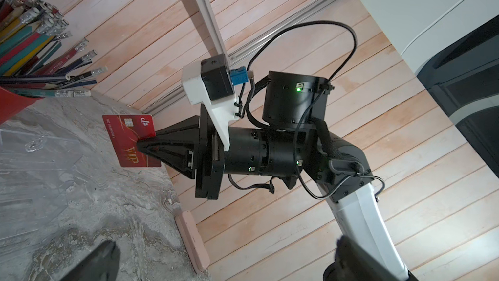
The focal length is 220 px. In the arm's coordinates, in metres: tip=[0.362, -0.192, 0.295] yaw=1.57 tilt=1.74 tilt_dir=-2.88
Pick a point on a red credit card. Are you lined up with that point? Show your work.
Red credit card: pixel (127, 128)
Going straight down, the gripper lands: below the image
Gap right in the image ≈ -0.077 m
Gap up in the image ≈ 0.168 m
Image right, in the arm's axes = (cos(yaw), sin(yaw)) = (cos(1.57), sin(1.57)) = (0.001, 1.000)
Image up, in the arm's axes = (-sin(yaw), cos(yaw)) = (-1.000, 0.001)
Move = gap right × image right + gap up × image up = -0.077 × (0.001, 1.000) + 0.168 × (-1.000, 0.001) = (-0.168, -0.077) m
Target = tip + move = (0.362, -0.192) + (-0.168, -0.077) = (0.194, -0.269) m
Distance to move = √((-0.168)² + (-0.077)²) = 0.185 m
Lined up (within 0.02 m)? 0.185 ≥ 0.02, so no
